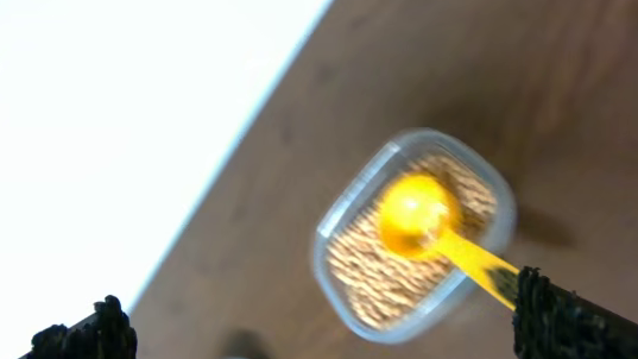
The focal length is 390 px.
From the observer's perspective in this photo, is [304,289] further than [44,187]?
No

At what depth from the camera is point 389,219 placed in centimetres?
31.4

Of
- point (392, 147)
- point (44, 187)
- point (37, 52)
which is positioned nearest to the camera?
point (392, 147)

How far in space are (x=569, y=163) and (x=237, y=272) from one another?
1.318 ft

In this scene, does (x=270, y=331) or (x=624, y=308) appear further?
(x=270, y=331)

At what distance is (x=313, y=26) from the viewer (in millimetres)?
547

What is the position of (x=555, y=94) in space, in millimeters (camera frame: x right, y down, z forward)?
(192, -69, 316)

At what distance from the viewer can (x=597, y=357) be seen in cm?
6.6

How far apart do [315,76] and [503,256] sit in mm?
331

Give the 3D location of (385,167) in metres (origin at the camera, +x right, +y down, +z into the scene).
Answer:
(0.055, -0.010, 0.322)

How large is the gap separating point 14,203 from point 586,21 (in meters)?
0.658

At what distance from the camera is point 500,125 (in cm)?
33.9

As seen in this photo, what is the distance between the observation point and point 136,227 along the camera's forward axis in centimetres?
60.3

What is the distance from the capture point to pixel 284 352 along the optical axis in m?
0.429

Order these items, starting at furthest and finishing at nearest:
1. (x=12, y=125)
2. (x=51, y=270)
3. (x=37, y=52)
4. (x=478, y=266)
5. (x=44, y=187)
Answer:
(x=51, y=270), (x=44, y=187), (x=12, y=125), (x=37, y=52), (x=478, y=266)

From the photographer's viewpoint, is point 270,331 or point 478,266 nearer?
point 478,266

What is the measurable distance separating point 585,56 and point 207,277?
51.5 cm

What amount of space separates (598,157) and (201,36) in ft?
1.426

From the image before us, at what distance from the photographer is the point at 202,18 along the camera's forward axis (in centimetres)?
47.0

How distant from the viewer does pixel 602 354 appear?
0.065 metres

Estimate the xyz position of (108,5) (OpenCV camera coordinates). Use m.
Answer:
(-0.229, -0.190, 0.415)

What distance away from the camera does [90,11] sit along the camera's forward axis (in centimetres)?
41.0

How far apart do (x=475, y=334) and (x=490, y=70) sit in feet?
0.764
